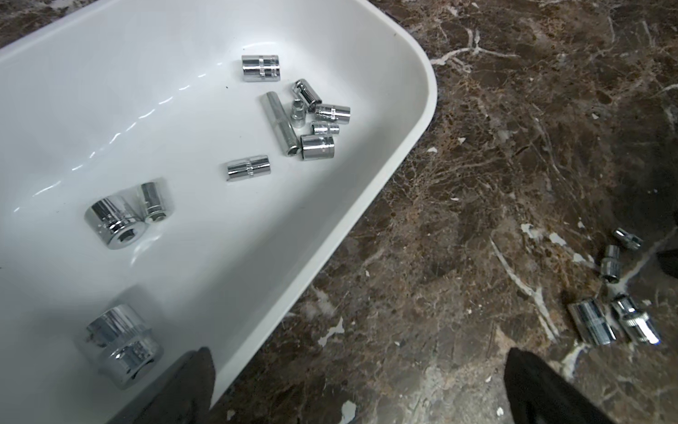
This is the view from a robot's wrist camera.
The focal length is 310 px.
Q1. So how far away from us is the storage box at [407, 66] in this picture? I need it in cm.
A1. 18.2 cm.

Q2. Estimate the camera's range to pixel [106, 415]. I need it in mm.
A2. 157 mm.

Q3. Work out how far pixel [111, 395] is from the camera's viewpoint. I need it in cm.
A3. 16.0 cm.

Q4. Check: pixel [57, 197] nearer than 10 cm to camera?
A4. No.

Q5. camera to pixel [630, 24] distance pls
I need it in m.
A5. 0.323 m.

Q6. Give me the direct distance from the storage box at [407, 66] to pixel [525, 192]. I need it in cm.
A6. 13.4 cm.

